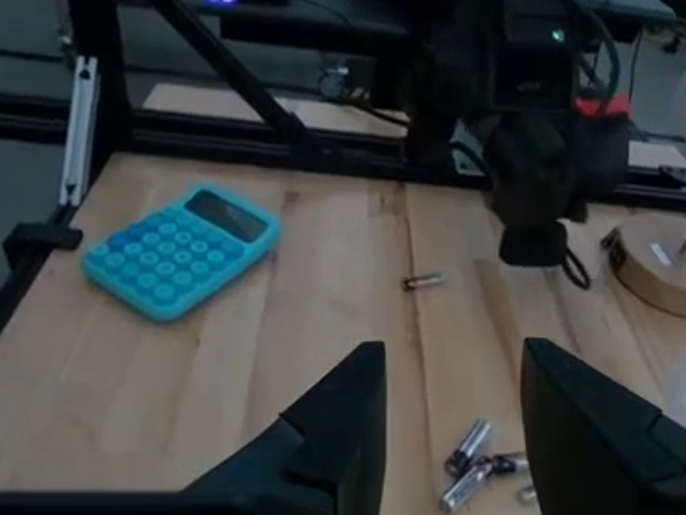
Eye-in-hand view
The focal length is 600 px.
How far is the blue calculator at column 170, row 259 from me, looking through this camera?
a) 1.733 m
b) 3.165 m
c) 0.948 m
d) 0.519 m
d)
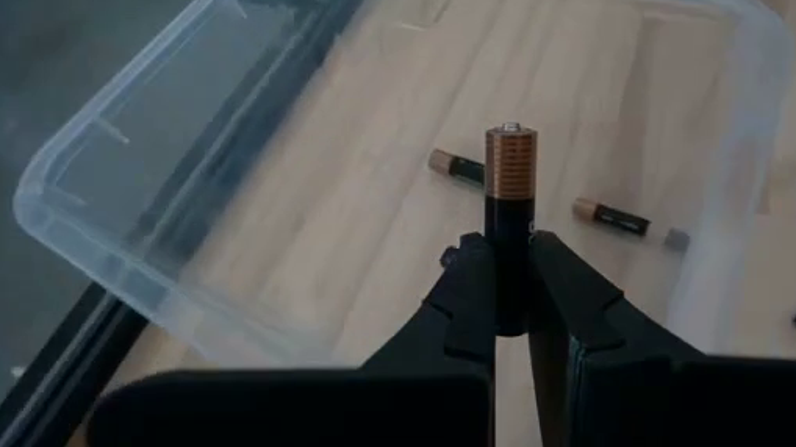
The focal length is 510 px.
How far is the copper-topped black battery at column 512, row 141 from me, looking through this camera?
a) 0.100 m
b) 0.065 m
a)
